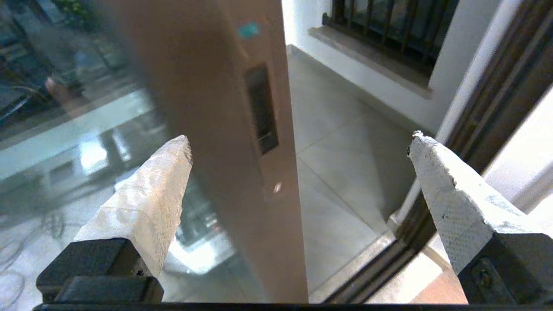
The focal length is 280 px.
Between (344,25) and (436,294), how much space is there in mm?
1472

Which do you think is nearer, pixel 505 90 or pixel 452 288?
pixel 505 90

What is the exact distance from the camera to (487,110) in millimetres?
592

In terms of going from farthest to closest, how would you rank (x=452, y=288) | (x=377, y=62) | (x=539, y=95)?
(x=377, y=62)
(x=452, y=288)
(x=539, y=95)

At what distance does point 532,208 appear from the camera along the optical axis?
665 mm

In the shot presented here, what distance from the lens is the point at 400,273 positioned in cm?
111.1

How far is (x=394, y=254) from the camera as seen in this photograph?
3.808 feet

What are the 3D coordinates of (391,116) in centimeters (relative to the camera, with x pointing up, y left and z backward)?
(23.9, -64.3, -156.8)

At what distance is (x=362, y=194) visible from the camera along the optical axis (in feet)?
4.361

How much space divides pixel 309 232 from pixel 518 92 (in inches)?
35.14

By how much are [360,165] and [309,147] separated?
271mm

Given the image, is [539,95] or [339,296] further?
[339,296]

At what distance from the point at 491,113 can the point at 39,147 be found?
6.260ft

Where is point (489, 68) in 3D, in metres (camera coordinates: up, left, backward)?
(0.175, -0.411, -0.534)

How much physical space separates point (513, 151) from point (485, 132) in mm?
68

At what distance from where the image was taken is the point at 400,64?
4.819ft

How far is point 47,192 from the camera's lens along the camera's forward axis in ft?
4.512

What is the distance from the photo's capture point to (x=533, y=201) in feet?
2.144

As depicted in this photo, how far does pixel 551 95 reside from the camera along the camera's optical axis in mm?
507

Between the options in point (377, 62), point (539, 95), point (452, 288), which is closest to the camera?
point (539, 95)

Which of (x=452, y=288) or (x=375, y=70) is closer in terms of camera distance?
(x=452, y=288)

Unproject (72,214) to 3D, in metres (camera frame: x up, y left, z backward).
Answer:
(-0.274, 0.997, -1.364)

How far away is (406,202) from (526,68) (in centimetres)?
65.8
